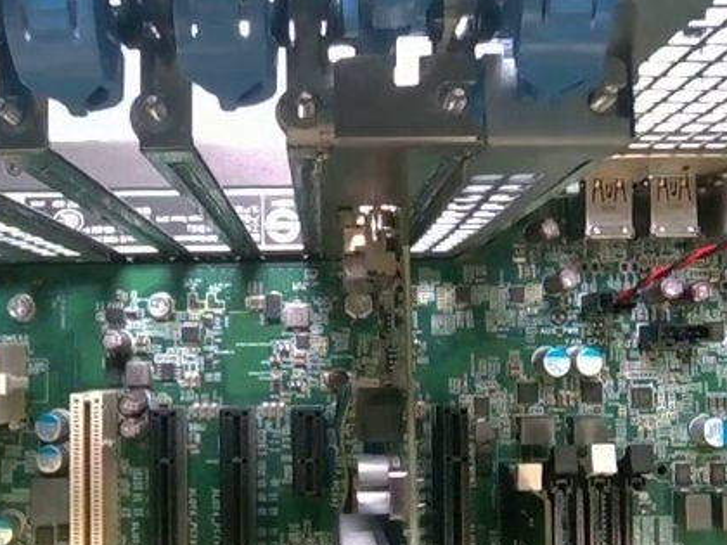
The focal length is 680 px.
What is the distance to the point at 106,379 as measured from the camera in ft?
0.64

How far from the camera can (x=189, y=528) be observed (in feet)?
0.63

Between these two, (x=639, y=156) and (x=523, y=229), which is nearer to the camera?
(x=639, y=156)

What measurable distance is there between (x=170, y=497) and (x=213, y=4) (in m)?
0.15

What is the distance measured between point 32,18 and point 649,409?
0.619ft

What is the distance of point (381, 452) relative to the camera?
5.58 inches

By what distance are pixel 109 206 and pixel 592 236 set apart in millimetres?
128

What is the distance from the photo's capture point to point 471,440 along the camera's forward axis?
0.652ft

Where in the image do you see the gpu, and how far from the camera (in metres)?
[371,421], 0.140 metres

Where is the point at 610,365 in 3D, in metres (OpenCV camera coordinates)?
(0.073, 0.028, 0.205)

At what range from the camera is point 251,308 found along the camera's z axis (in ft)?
0.66

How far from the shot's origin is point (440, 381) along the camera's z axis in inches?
7.93

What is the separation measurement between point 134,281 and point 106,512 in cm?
6.7

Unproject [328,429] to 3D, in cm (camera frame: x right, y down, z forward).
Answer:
(-1.0, 4.6, 19.7)

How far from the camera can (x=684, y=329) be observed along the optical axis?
0.656 ft

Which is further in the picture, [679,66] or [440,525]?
[440,525]

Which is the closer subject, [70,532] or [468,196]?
[468,196]

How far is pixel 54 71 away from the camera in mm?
82
